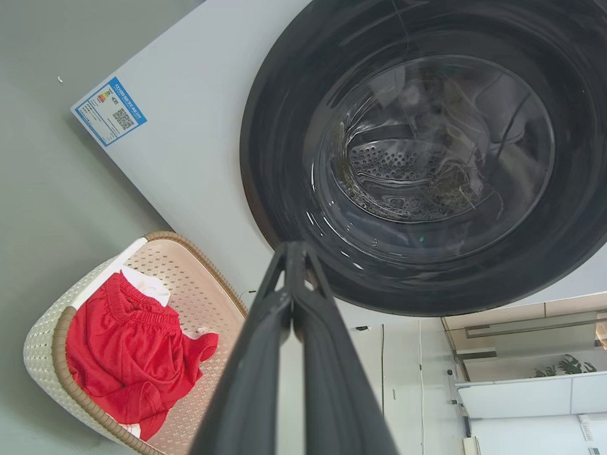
Operator: Order the basket located at (176,278) and the point at (591,52) by distance to the camera: which is closest?
Robot: The point at (591,52).
Operator: What distance separates the point at (521,73) from the camera?
Robot: 32.4 centimetres.
Operator: The point at (263,115) is how far from the camera?
Robot: 38.7 centimetres.
Operator: Estimate depth: the point at (111,409).
Robot: 38.1 centimetres.
Operator: Is the point at (56,350) nearer than 10 centimetres to the camera or not? Return a boolean.
Robot: False
Operator: Give me the depth of the point at (35,154).
Robot: 42.3 centimetres.
Operator: Camera distance of the point at (207,138)?
Robot: 44.3 centimetres.
Operator: how far between the point at (111,409) and the basket located at (176,278)
Robot: 20.0 centimetres.
